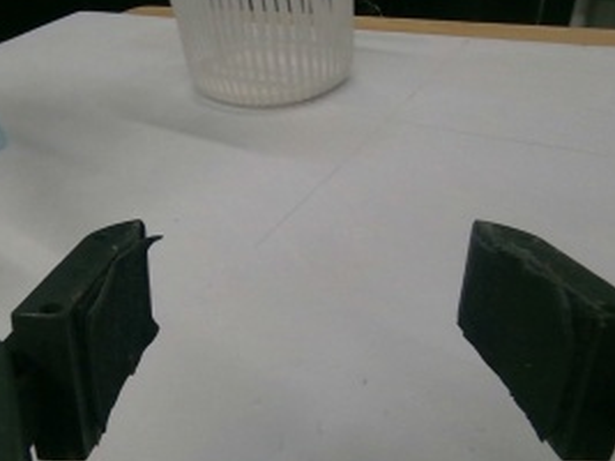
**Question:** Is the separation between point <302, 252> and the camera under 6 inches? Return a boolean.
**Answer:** False

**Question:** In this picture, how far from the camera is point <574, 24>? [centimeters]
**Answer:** Approximately 144.8 centimeters.

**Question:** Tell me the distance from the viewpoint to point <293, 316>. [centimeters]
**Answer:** Approximately 19.1 centimeters.

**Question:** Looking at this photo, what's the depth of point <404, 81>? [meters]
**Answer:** Approximately 0.354 meters.

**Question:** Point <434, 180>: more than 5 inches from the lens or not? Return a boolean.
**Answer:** True

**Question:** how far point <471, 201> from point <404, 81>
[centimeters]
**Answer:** Approximately 14.7 centimeters.

